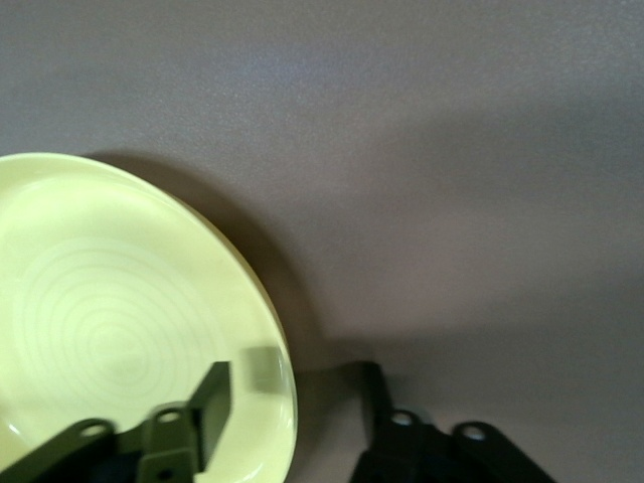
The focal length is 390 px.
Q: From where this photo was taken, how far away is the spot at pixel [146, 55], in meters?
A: approx. 0.138 meters
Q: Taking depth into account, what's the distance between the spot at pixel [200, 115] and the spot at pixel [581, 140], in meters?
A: approx. 0.125 meters
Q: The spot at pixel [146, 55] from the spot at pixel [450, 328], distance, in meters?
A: approx. 0.146 meters
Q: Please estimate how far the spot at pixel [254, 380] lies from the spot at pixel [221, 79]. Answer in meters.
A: approx. 0.114 meters
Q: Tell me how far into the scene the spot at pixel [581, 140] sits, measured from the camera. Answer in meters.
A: approx. 0.117 meters
